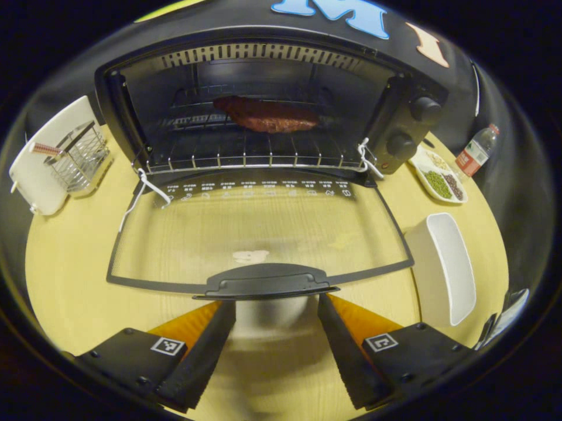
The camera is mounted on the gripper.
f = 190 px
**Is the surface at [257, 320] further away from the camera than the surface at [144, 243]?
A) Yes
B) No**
B)

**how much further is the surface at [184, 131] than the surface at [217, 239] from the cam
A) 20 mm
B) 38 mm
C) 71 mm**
B)

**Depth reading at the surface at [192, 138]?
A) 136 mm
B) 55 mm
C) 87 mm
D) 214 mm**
D)

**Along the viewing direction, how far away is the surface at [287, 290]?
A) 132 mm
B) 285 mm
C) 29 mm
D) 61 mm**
A)

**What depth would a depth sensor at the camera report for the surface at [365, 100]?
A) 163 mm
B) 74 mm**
A)

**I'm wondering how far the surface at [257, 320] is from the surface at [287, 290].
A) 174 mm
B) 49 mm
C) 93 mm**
B)

